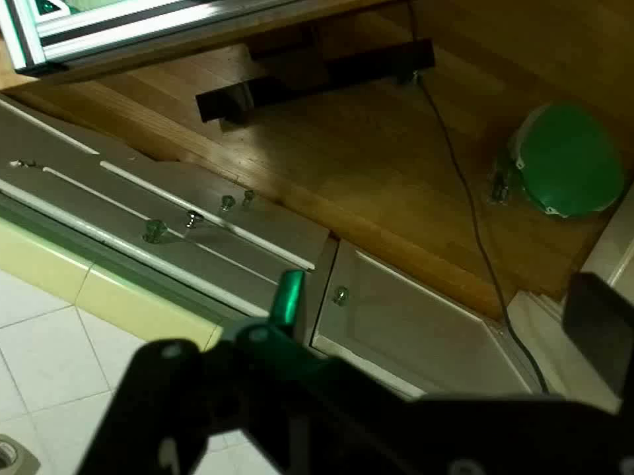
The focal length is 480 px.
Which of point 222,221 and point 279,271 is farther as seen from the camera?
point 222,221

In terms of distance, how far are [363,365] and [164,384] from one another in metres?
0.589

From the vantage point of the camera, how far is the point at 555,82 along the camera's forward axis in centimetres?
133.4

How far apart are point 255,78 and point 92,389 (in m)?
1.024

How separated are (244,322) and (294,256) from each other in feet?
1.315

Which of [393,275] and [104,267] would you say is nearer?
[104,267]

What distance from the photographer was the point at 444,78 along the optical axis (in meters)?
1.355

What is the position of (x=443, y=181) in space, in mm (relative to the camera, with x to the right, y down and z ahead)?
(367, -164, 1389)

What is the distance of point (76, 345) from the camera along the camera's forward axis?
22.57 inches

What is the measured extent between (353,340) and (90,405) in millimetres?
346

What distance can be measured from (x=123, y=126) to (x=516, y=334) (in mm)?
1258

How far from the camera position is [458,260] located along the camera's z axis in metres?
1.420

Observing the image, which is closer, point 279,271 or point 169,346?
point 169,346

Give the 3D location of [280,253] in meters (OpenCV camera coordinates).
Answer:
(-0.070, 0.030, 0.945)

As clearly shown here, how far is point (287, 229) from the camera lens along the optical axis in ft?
3.764

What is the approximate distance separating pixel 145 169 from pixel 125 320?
58.3 centimetres

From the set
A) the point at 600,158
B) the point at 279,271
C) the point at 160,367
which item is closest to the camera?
the point at 160,367

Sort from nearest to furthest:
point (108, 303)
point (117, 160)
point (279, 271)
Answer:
point (108, 303) < point (279, 271) < point (117, 160)

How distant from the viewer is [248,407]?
0.117 m

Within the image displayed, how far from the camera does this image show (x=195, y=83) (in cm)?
140.9

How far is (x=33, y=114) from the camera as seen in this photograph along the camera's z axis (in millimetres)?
1133

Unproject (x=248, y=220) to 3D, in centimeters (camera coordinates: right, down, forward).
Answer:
(-14.5, -3.7, 104.4)

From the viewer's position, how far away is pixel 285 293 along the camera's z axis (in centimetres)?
14.0
